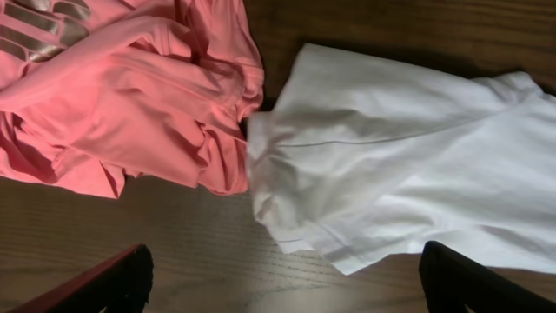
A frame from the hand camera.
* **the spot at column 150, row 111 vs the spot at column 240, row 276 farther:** The spot at column 240, row 276.
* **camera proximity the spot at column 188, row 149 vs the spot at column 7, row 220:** The spot at column 188, row 149.
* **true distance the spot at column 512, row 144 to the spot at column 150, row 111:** 290 mm.
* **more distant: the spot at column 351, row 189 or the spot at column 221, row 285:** The spot at column 221, row 285.
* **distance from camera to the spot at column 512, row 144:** 229 mm.
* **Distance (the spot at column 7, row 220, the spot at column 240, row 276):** 245 mm.
